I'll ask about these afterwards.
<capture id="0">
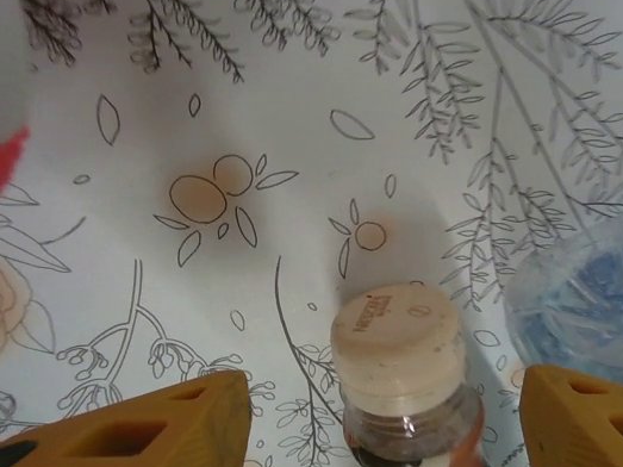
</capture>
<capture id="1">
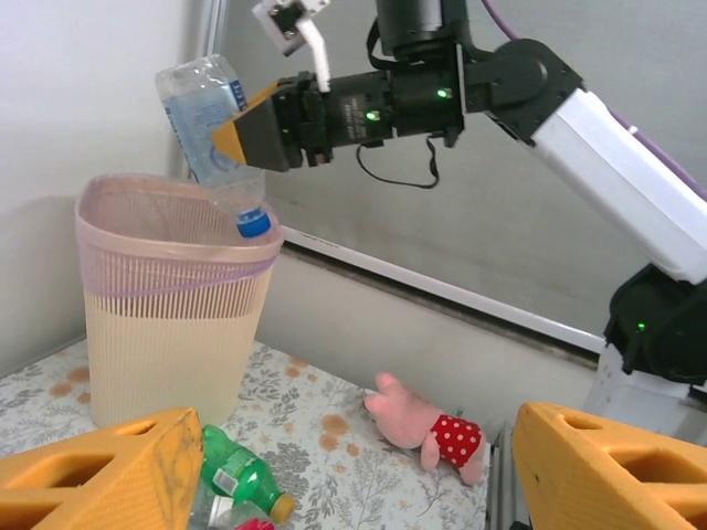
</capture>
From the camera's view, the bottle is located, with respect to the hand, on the left.
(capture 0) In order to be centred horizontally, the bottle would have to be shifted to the left.
